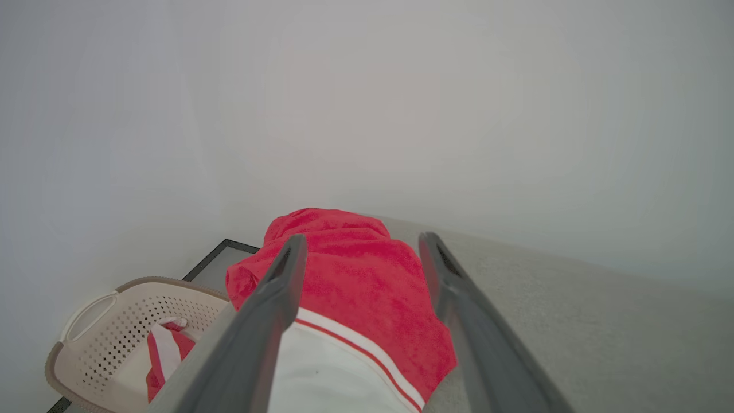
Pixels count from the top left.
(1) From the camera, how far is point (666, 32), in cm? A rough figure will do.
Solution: approximately 34cm
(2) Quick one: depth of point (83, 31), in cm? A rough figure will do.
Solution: approximately 39cm
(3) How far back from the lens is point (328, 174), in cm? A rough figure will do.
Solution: approximately 61cm
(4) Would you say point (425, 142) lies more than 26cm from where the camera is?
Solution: yes
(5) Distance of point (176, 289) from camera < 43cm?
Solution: no
